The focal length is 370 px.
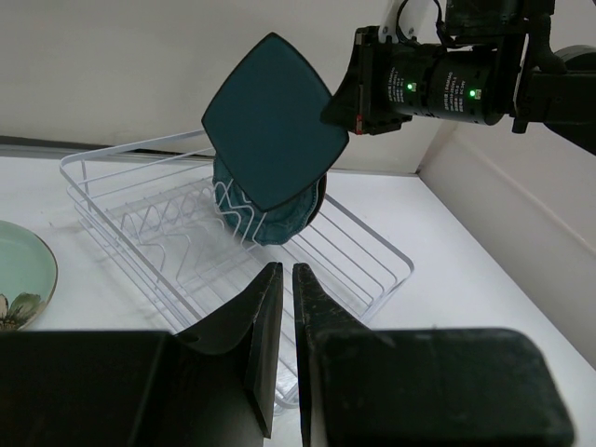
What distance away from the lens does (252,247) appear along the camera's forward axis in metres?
0.601

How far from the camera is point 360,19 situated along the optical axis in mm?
680

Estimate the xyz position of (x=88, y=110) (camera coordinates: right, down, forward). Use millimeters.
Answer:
(-352, -196, 597)

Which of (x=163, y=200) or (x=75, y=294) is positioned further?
(x=163, y=200)

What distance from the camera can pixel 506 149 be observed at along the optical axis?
874mm

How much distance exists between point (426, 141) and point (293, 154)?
0.669 m

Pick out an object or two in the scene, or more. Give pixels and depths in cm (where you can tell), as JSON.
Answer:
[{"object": "round dark teal plate", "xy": [280, 223], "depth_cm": 54.2}, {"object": "pale mint plate", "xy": [19, 280], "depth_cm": 41.6}, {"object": "square dark teal plate", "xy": [271, 122], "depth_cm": 46.1}, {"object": "clear dish rack", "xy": [372, 256]}]

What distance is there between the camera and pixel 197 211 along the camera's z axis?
0.618m

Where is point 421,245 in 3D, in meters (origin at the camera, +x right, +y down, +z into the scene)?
(0.262, 0.036, 0.789)

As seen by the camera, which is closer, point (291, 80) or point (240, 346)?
point (240, 346)

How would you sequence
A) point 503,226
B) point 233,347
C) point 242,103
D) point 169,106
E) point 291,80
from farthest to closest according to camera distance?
point 503,226 > point 169,106 > point 242,103 > point 291,80 > point 233,347

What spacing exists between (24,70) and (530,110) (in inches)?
25.28

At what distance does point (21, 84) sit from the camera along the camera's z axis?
53.5 cm

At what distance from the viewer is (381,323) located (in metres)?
0.583

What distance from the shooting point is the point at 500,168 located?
889 millimetres

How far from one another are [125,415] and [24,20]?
2.133 feet

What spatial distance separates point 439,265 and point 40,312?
679 millimetres

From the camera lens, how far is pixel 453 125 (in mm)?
991
